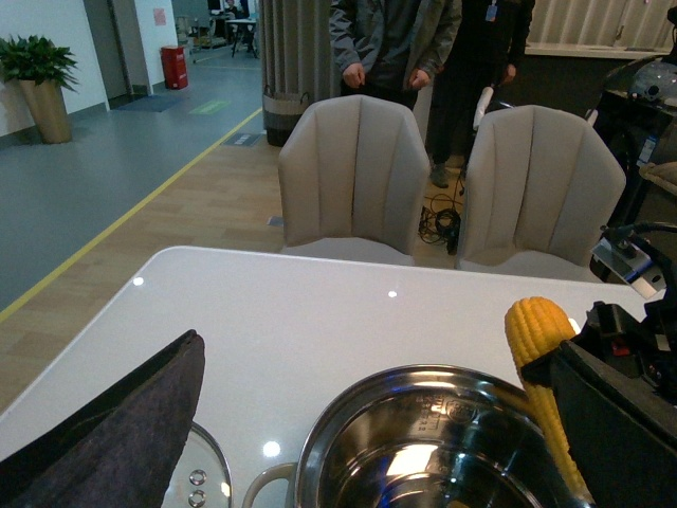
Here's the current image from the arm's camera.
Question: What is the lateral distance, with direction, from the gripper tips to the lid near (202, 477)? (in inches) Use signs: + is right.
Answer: -5.9

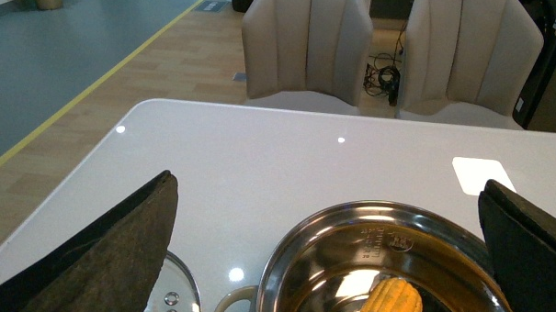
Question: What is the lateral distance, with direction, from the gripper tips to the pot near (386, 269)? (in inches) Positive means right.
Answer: 3.8

